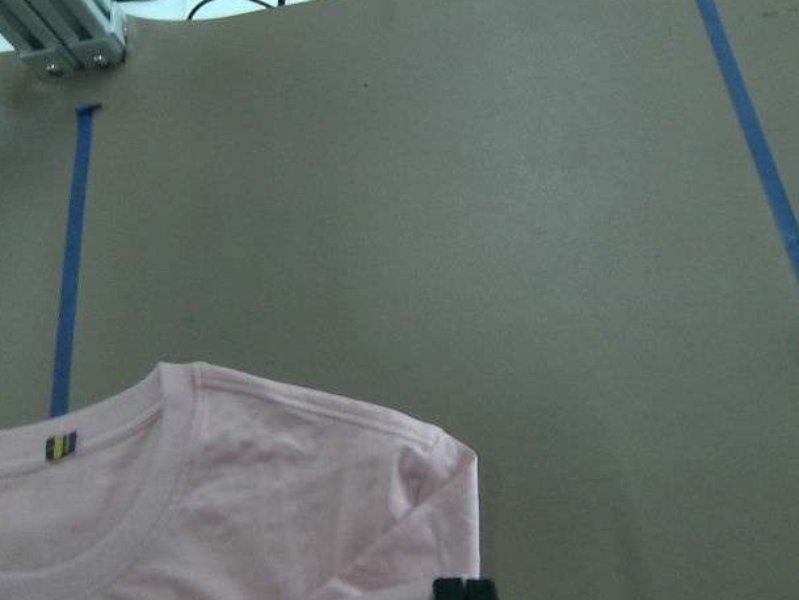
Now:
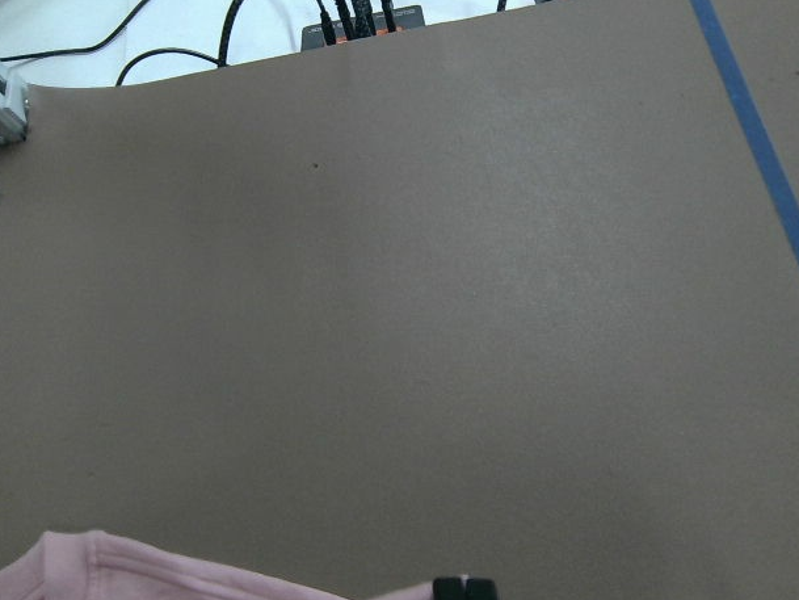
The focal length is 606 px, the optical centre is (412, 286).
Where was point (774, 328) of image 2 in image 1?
[732, 211]
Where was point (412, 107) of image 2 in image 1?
[445, 38]
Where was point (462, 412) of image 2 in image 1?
[484, 273]
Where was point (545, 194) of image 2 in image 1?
[553, 109]
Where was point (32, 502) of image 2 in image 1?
[146, 339]
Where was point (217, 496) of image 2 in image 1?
[293, 334]
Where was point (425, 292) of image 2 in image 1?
[455, 184]
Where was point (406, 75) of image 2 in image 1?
[440, 12]
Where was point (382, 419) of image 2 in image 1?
[421, 278]
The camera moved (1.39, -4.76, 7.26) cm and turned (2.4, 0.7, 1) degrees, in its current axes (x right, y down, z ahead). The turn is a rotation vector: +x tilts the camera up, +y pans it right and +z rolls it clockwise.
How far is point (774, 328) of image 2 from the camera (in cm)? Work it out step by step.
Same point in image 1: (732, 211)
Lens distortion: small
Without the rotation = (732, 211) rotated by (-2.4, -0.7, -1) degrees = (720, 232)
Parallax in y = 232 - 328 = -96 px
Pixels from centre = 232 - 286 = -54 px
Depth = (focal length * move down - pixels from centre * move ahead) / parallax = (606 * (-4.76) - (-54) * 7.26) / (-96) = (-2884.56 - (-392.04)) / (-96) = -2492.52 / (-96) = 26.0 cm
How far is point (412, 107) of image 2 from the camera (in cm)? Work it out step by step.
Same point in image 1: (445, 38)
Lens distortion: small
Without the rotation = (445, 38) rotated by (-2.4, -0.7, -1) degrees = (433, 67)
Parallax in y = 67 - 107 = -40 px
Pixels from centre = 67 - 286 = -219 px
Depth = (focal length * move down - pixels from centre * move ahead) / parallax = (606 * (-4.76) - (-219) * 7.26) / (-40) = (-2884.56 - (-1589.94)) / (-40) = -1294.62 / (-40) = 32.4 cm
